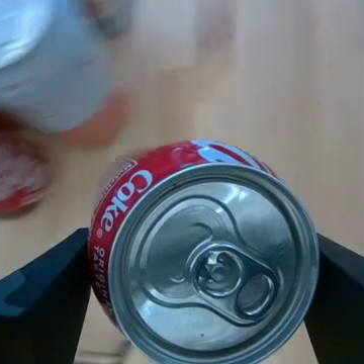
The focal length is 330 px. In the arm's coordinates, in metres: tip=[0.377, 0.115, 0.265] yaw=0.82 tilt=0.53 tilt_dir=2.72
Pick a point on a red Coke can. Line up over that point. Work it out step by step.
Red Coke can: at (203, 257)
Going straight down, the gripper lands at: (180, 242)
Error right in the image ~ 0.008 m
Error up in the image ~ -0.003 m
Image right, in the arm's axes = (cos(yaw), sin(yaw)) = (cos(0.82), sin(0.82)) = (0.682, 0.731)
Image up, in the arm's axes = (-sin(yaw), cos(yaw)) = (-0.731, 0.682)
Move = error right * image right + error up * image up = 0.008 * (0.682, 0.731) + (-0.003) * (-0.731, 0.682) = (0.008, 0.004) m
Target = tip + move = (0.377, 0.115) + (0.008, 0.004) = (0.385, 0.119) m
Length of the move = sqrt(0.008**2 + 0.004**2) = 0.009 m
Lined up to begin with (within 0.02 m)? 0.009 < 0.02, so yes
